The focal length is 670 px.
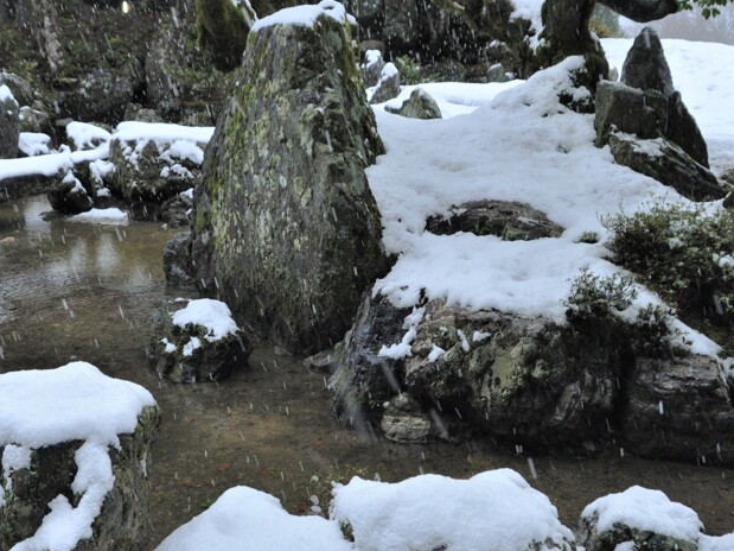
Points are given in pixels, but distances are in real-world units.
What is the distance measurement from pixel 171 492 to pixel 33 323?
4749 mm

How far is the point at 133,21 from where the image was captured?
3297 centimetres

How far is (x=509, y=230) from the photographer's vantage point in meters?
7.62

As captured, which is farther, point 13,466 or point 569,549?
point 569,549

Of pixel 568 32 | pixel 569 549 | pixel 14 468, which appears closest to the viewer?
pixel 14 468

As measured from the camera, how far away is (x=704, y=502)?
5.39 m

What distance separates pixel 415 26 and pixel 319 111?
2351cm

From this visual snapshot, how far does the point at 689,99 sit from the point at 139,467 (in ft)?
72.9

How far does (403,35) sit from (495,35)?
16736 millimetres

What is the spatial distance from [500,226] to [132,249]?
7.98 m

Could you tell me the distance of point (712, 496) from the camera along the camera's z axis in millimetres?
5460

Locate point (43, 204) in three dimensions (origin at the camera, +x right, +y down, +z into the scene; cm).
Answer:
(-862, -188, 1718)

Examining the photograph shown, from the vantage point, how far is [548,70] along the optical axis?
10703 millimetres

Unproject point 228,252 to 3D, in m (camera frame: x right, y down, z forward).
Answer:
(-1.88, -0.31, 8.87)

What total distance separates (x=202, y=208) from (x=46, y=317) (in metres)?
2.69

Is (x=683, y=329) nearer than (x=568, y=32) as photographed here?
Yes

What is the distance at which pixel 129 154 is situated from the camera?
53.3ft

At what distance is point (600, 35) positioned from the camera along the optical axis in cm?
2917

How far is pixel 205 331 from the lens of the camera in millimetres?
7427

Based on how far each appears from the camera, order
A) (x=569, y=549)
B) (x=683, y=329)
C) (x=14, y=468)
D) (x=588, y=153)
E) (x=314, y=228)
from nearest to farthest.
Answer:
(x=14, y=468) → (x=569, y=549) → (x=683, y=329) → (x=314, y=228) → (x=588, y=153)

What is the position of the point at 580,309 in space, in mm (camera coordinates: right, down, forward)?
(1892, 313, 6142)

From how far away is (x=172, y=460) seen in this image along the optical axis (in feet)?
19.0

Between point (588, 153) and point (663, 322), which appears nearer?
point (663, 322)
